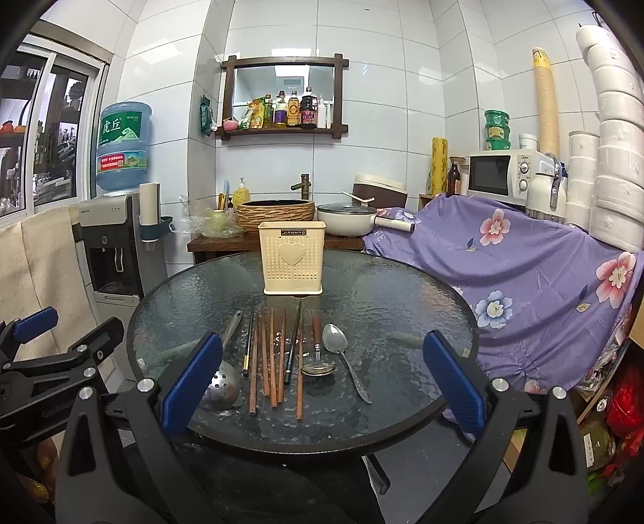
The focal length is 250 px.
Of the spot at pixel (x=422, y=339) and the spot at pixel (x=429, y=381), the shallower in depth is the spot at pixel (x=429, y=381).
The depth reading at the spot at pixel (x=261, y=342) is 15 inches.
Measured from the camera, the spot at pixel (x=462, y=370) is 3 inches away.
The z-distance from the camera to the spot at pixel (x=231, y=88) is 46 inches.
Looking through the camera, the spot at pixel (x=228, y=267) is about 29 inches away.
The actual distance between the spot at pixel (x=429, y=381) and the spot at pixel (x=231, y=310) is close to 16 inches.
